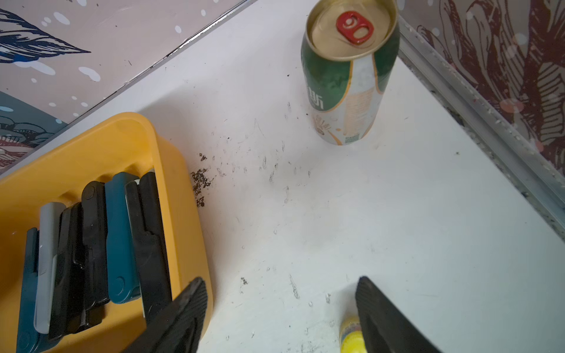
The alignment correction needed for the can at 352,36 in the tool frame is 4.2 cm to the right and 10.4 cm up.
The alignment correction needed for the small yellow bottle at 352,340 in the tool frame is 5.3 cm to the right and 8.4 cm down.
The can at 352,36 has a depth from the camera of 12.1 cm.
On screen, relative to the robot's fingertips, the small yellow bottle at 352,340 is lower.
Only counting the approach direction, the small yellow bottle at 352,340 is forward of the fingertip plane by 2.0 cm.
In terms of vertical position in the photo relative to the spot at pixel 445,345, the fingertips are further up.
